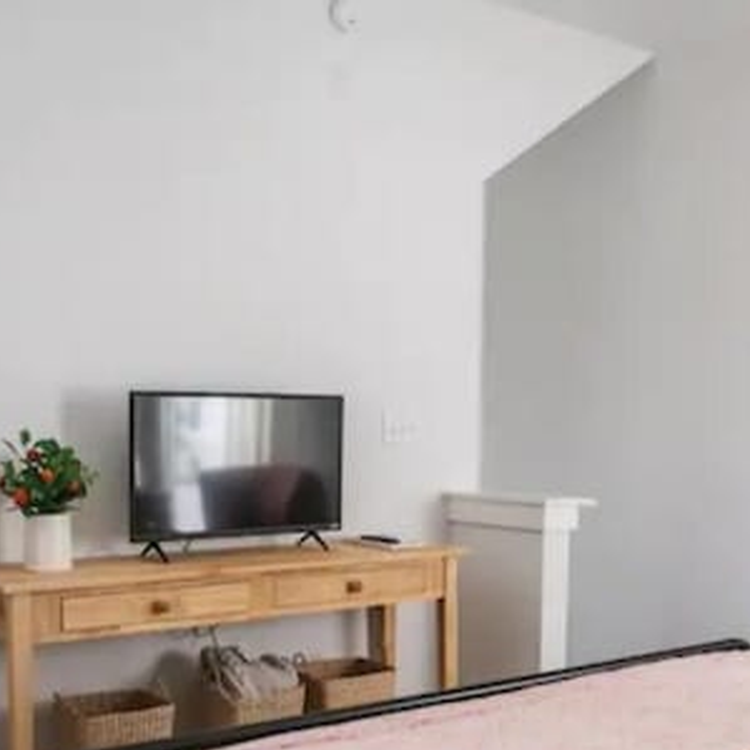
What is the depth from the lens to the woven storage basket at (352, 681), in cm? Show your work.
Opposite edges: (304, 686), (396, 678)
Real size across the view: about 30.6 cm
Size in pixels = sqrt((396 - 304)^2 + (686 - 678)^2) = 92 px
Focal length: about 1160 px
Depth = focal length * real size / size in pixels = 1160 * 30.6 / 92 = 385.8 cm
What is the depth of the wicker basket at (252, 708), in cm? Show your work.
Opposite edges: (202, 707), (304, 705)
Real size across the view: about 31.3 cm
Size in pixels = sqrt((304 - 202)^2 + (707 - 705)^2) = 102 px
Depth = focal length * real size / size in pixels = 1160 * 31.3 / 102 = 356.0 cm
